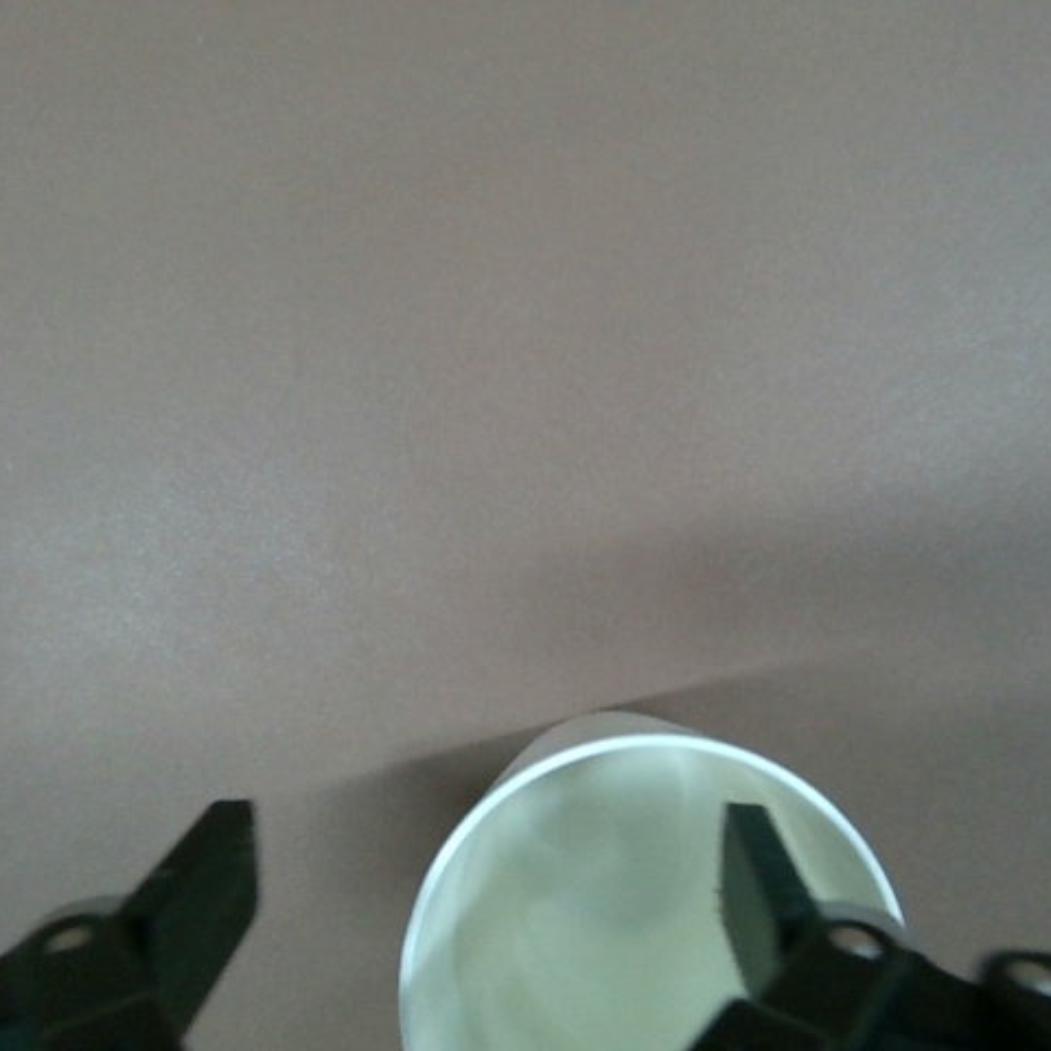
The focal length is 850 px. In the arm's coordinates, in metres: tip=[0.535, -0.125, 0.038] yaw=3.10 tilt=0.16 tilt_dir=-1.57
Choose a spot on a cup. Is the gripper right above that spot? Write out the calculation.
Cup: at (566, 931)
Going straight down, the gripper lands at: (500, 803)
Offset right in the picture ≈ 0.015 m
Offset up in the picture ≈ -0.030 m
Picture right, in the arm's axes = (cos(yaw), sin(yaw)) = (cos(3.10), sin(3.10)) = (-0.999, 0.042)
Picture up, in the arm's axes = (-sin(yaw), cos(yaw)) = (-0.042, -0.999)
Move = offset right · picture right + offset up · picture up = 0.015 · (-0.999, 0.042) + (-0.030) · (-0.042, -0.999) = (-0.014, 0.031) m
Goal = tip + move = (0.535, -0.125) + (-0.014, 0.031) = (0.521, -0.094) m
Length of the move = √((-0.014)² + 0.031²) = 0.034 m
Lined up (within 0.02 m)? 0.034 ≥ 0.02, so no
